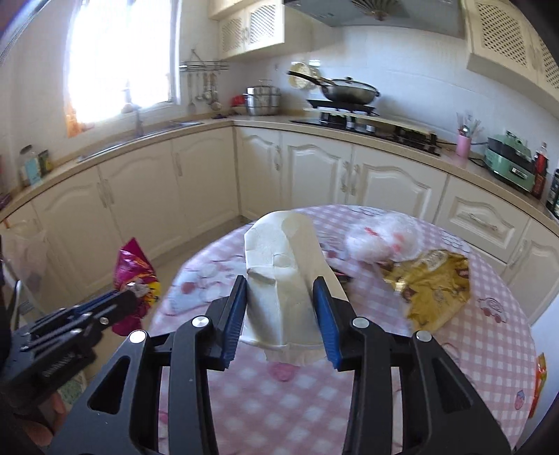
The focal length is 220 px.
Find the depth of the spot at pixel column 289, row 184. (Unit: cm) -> 117.1cm.
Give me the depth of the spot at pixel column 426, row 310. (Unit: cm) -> 19.1cm.
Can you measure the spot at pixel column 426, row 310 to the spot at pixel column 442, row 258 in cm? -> 6.6cm.
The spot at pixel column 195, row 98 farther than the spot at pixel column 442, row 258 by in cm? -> 128.1cm.
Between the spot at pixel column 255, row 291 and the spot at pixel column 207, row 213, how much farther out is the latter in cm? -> 129.8cm.
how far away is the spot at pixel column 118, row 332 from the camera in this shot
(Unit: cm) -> 13.3cm.
